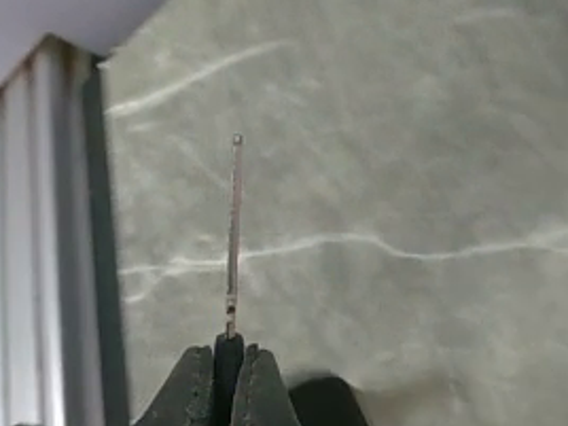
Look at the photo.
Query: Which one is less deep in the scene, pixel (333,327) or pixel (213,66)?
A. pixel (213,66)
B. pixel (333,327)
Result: B.
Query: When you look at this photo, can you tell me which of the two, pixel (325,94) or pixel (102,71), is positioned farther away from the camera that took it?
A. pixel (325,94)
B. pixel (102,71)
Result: B.
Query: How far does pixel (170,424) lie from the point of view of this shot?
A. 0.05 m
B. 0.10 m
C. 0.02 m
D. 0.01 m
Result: B.
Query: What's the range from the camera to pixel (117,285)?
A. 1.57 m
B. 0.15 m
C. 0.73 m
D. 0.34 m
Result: D.
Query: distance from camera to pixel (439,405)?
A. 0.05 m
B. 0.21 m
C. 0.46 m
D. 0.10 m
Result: B.
